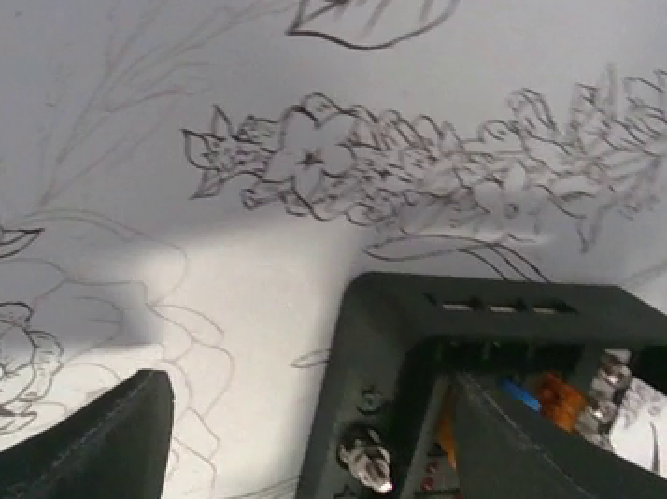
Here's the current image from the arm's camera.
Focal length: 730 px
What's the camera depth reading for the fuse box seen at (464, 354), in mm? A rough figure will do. approximately 154 mm
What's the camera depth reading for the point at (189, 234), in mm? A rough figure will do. approximately 152 mm
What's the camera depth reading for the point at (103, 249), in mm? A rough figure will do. approximately 147 mm
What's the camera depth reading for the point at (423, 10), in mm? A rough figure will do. approximately 152 mm
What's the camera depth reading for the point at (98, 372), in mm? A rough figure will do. approximately 157 mm
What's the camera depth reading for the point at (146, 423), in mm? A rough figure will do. approximately 134 mm
